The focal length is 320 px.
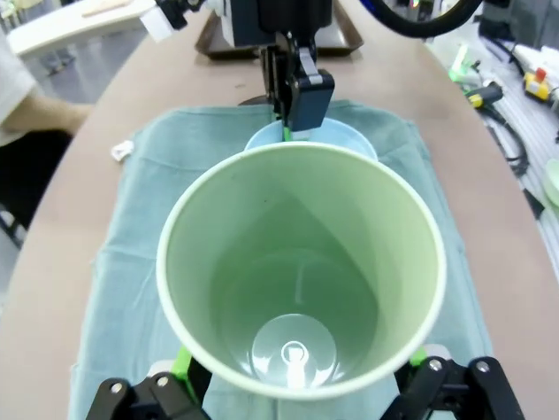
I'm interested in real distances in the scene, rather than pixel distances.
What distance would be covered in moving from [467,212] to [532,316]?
0.131m

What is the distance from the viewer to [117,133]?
1.278 ft

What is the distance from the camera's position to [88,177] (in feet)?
1.123

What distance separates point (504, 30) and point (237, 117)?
2376 mm

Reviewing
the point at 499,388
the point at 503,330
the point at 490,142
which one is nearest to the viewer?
the point at 499,388

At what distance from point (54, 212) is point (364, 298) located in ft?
1.138

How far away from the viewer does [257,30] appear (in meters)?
0.221

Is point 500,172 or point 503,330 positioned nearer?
point 503,330

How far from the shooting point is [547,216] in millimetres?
462

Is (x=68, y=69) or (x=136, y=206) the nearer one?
(x=136, y=206)

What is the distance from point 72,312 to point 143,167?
0.162 m

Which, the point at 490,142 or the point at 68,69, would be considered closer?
the point at 490,142

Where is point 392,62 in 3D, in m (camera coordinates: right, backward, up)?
(0.194, -0.493, 0.254)

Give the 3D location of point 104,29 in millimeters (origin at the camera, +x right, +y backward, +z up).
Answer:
(-569, -826, 591)

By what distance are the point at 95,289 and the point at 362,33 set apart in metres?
0.628

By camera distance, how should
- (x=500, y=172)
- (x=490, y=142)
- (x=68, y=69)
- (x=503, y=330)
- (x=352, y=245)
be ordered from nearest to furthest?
(x=352, y=245), (x=503, y=330), (x=500, y=172), (x=490, y=142), (x=68, y=69)

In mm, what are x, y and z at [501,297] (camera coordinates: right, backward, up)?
(207, -242, -80)

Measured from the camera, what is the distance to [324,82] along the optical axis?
0.733 feet

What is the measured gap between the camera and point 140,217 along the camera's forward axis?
283 millimetres

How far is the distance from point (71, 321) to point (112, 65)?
295.9 centimetres

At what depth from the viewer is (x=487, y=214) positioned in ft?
0.979

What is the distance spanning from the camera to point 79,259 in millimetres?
275

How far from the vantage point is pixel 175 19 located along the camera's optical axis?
204 mm
